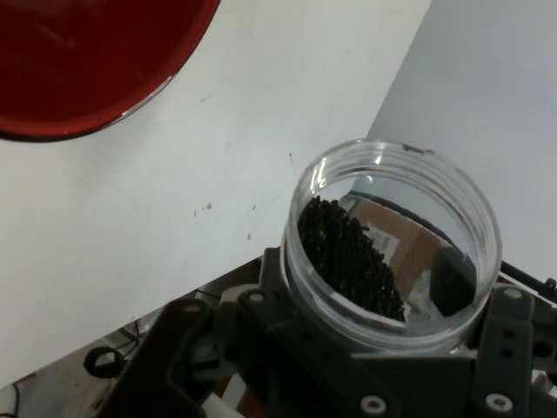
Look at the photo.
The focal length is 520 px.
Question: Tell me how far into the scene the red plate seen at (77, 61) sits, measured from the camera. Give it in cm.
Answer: 21.9

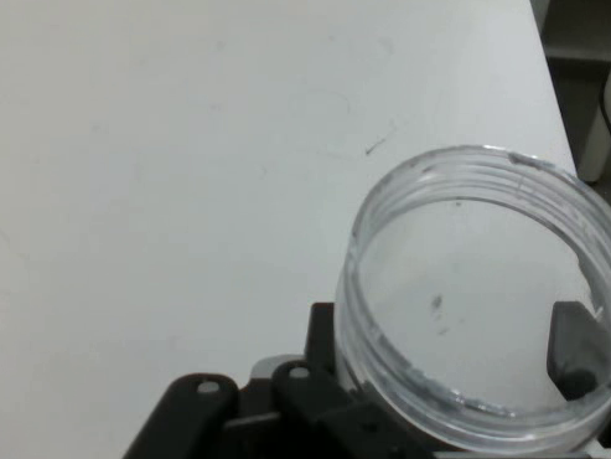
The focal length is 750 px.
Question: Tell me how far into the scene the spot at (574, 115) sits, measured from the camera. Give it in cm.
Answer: 143.9

